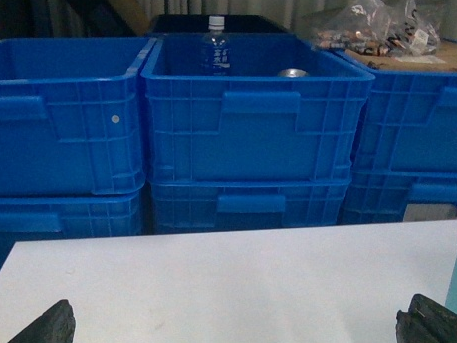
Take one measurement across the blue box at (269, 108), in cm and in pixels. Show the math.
Actual size: about 29.2 cm
Edge pixels: (150, 110), (361, 108)
Size in the image = sqrt((361 - 150)^2 + (110 - 108)^2) = 211 px
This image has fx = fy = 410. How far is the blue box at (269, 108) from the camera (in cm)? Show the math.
Depth = focal length * actual size / size in the image = 410 * 29.2 / 211 = 56.7 cm
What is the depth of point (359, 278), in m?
0.501
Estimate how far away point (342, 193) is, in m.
0.629
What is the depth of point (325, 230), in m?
0.594
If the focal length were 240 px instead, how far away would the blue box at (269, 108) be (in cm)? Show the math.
Depth = focal length * actual size / size in the image = 240 * 29.2 / 211 = 33.2 cm
